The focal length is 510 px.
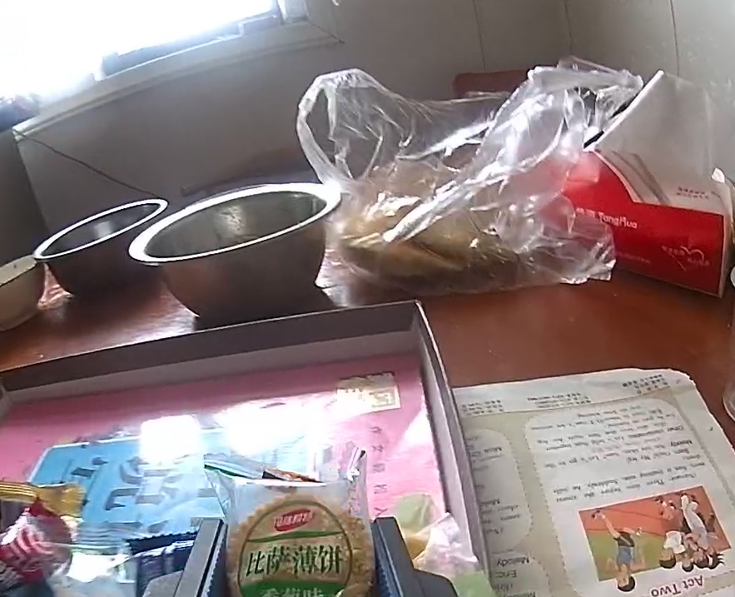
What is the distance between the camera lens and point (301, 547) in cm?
9.7

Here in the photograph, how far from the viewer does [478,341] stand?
12.76 inches

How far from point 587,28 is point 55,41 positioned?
143.8cm

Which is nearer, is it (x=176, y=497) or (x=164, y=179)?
(x=176, y=497)

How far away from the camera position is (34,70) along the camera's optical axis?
115.9 centimetres

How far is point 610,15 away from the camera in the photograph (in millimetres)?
995

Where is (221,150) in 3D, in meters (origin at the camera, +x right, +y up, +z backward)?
(-0.375, 0.410, -1.301)

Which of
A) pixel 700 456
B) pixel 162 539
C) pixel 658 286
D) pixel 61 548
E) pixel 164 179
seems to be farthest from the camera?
pixel 164 179

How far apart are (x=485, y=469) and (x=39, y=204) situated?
147.3 centimetres

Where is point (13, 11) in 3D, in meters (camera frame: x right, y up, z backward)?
(-0.961, 0.918, -1.061)

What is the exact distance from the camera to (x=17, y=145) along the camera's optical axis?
3.769 feet

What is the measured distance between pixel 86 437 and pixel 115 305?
0.245m

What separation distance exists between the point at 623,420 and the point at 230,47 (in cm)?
128.4

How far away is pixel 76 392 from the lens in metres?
0.304

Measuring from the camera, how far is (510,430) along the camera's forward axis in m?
0.244

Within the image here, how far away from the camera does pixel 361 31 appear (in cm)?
120.5

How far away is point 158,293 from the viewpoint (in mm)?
485

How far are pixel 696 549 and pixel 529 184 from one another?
0.212 meters

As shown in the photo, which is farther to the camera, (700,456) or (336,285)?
(336,285)

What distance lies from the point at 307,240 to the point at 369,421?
0.167m

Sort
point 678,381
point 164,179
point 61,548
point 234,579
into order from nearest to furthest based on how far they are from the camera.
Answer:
point 234,579, point 61,548, point 678,381, point 164,179

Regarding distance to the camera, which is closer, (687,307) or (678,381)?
(678,381)

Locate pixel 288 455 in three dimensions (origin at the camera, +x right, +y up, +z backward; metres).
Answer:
(-0.037, -0.075, -0.234)
